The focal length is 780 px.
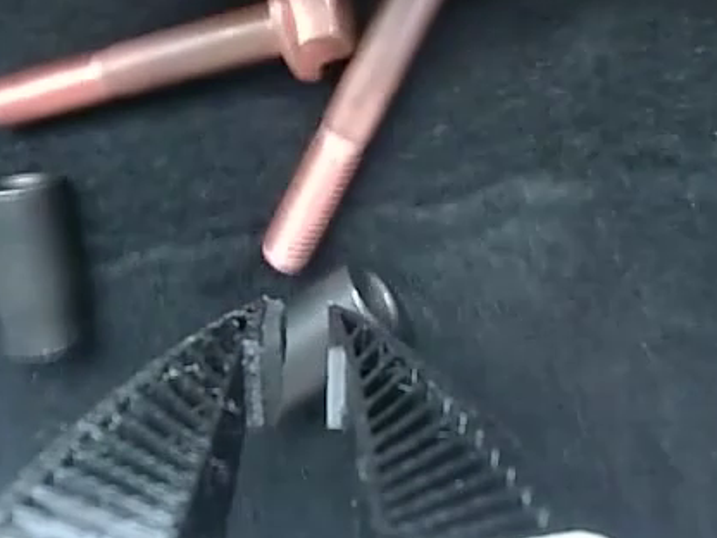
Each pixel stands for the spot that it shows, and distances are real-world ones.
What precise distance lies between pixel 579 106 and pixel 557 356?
1.94 inches

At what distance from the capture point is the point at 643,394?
0.155 m

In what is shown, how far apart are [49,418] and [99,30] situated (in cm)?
9.2

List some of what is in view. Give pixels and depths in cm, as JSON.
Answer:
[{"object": "short dark metal sleeve", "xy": [26, 264], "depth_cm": 15.4}]

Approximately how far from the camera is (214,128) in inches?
5.98

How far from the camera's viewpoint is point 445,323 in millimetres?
158

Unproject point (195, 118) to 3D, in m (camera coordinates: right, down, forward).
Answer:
(-0.032, -0.030, 0.152)

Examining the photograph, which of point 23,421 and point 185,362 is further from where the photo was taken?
point 23,421

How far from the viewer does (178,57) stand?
0.140m

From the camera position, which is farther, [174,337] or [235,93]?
[174,337]

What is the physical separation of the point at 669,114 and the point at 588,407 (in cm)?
5.9

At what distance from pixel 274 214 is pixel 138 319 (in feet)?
0.136

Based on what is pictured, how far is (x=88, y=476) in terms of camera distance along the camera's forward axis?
9.2 centimetres

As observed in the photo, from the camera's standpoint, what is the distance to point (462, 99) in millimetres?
141

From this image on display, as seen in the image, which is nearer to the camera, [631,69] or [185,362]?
[185,362]

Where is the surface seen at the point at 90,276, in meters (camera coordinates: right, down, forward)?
(-0.058, 0.002, 0.169)

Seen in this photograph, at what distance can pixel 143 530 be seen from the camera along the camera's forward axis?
8.6 cm

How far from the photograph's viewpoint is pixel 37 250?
0.502 feet
